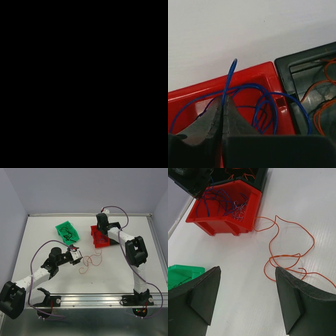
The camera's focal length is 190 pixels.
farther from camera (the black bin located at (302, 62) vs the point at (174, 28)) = point at (174, 28)
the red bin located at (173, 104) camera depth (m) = 0.153
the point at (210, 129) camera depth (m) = 0.083
